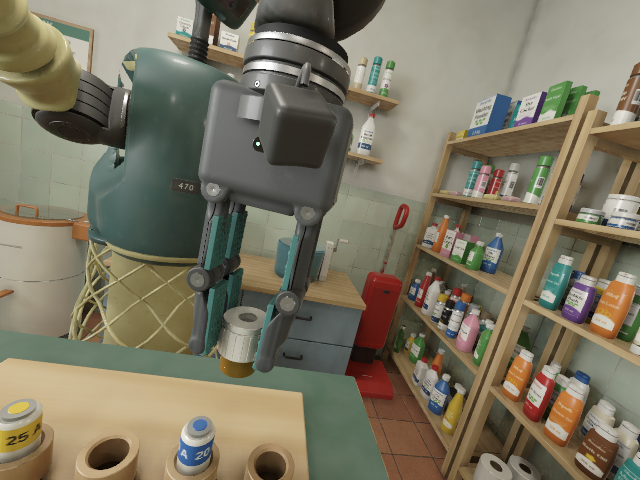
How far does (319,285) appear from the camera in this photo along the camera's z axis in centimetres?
157.4

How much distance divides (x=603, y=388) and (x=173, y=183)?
60.28 inches

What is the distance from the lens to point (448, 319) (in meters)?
1.498

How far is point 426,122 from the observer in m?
1.794

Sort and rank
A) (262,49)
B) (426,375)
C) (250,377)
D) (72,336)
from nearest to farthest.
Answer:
(262,49)
(250,377)
(72,336)
(426,375)

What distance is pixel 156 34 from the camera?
1.533m

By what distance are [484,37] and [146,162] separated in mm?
2036

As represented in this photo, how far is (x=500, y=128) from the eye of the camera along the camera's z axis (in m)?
1.491

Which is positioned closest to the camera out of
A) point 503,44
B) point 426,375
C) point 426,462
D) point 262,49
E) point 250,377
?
point 262,49

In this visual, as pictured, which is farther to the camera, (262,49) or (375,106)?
(375,106)

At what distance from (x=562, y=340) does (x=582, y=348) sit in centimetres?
6.8

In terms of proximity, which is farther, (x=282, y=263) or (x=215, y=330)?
(x=282, y=263)

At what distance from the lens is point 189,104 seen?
629mm

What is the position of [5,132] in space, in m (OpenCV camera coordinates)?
(-1.681, -0.575, 1.544)

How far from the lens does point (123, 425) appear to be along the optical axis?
23.8cm

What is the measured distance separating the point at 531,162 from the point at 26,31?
191.5 cm

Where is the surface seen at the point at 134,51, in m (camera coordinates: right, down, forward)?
(-0.432, -0.439, 0.673)

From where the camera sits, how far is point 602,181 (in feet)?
3.842

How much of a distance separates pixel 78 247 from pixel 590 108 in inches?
87.38

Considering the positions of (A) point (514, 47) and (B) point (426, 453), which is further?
(A) point (514, 47)

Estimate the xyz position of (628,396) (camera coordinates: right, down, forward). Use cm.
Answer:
(101.9, 51.7, 95.4)

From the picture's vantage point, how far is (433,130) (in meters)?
1.810

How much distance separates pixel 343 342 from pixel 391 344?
2.311 ft
